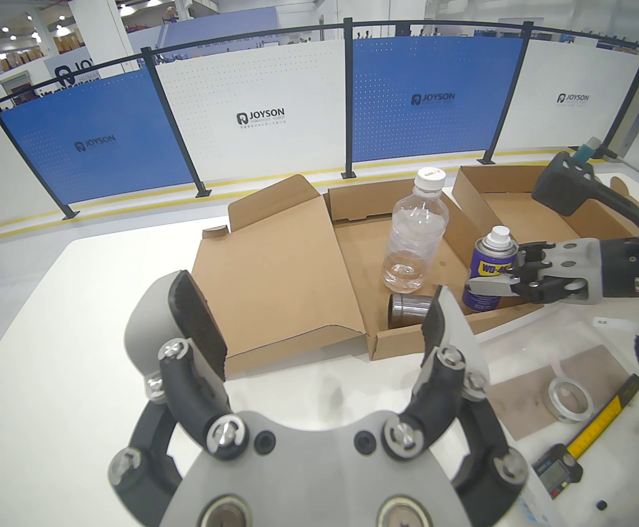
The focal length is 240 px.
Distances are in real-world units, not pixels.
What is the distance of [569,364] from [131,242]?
2.604ft

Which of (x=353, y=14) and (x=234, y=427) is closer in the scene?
(x=234, y=427)

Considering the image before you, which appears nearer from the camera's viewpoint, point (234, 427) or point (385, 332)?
point (234, 427)

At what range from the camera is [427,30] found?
5.503 feet

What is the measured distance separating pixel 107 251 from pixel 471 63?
2.630 metres

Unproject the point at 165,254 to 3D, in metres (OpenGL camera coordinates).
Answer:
(-0.305, 0.038, -0.483)

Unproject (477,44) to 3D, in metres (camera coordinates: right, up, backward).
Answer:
(1.234, 1.735, -1.643)

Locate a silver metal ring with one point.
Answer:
(568,400)

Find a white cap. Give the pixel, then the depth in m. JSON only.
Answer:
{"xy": [431, 180], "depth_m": 0.248}

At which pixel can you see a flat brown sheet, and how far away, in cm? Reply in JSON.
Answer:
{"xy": [567, 368], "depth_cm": 27.4}

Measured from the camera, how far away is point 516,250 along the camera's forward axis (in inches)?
10.22

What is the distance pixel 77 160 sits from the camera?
1990mm

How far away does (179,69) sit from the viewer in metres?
1.645

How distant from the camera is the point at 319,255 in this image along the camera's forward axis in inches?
14.22

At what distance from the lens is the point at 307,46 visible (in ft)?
5.362

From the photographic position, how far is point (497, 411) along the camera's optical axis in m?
0.253

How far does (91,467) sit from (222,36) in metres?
2.589

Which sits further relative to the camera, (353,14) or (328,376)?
(353,14)

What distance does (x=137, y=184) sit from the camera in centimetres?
221.5

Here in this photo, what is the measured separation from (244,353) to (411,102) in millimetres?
2425
